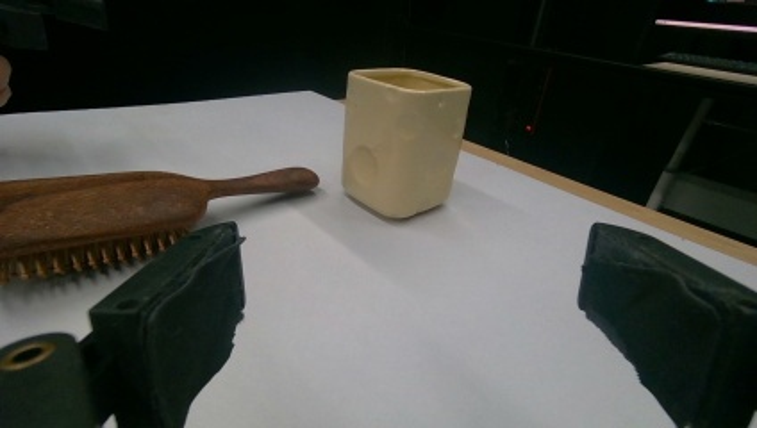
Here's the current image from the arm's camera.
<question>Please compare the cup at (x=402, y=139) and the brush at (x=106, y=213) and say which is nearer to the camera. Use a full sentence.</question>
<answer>For the cup at (x=402, y=139) versus the brush at (x=106, y=213), closer to the camera is the brush.</answer>
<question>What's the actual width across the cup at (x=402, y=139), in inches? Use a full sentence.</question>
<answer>Edge to edge, the cup at (x=402, y=139) spans 3.8 inches.</answer>
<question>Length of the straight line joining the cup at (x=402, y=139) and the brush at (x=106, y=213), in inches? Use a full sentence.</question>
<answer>distance from the cup at (x=402, y=139) to the brush at (x=106, y=213) is roughly 7.7 inches</answer>
